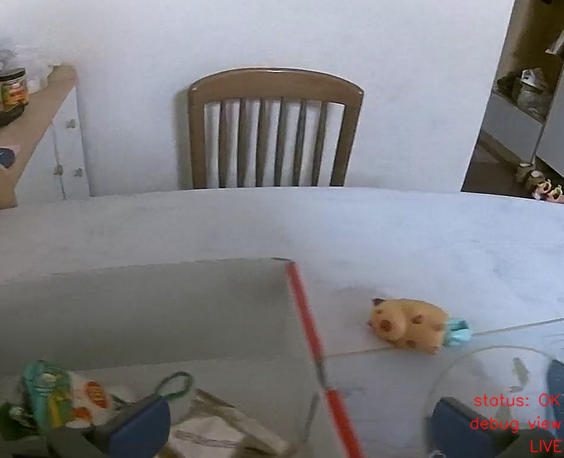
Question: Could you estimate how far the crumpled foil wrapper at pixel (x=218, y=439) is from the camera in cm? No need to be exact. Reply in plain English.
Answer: About 27 cm.

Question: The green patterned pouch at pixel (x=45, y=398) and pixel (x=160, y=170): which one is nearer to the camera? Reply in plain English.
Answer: It's the green patterned pouch at pixel (x=45, y=398).

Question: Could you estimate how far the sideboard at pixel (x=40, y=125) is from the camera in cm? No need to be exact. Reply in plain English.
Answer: The depth is 77 cm.

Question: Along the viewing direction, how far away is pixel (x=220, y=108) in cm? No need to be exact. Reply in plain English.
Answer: Maybe 111 cm.

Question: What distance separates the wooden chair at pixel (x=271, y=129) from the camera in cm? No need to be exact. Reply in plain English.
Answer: Its depth is about 122 cm.

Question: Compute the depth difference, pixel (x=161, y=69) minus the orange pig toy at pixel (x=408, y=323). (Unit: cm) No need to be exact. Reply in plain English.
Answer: 72 cm more distance.

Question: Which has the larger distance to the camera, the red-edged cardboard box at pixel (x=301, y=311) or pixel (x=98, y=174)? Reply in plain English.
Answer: Probably pixel (x=98, y=174).

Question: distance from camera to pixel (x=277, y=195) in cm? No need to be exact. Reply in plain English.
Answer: It's roughly 63 cm from the lens.

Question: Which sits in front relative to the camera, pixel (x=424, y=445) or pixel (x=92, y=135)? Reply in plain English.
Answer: Closer: pixel (x=424, y=445)

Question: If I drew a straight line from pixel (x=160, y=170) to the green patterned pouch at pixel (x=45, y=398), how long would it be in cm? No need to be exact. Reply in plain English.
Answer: Close to 108 cm.

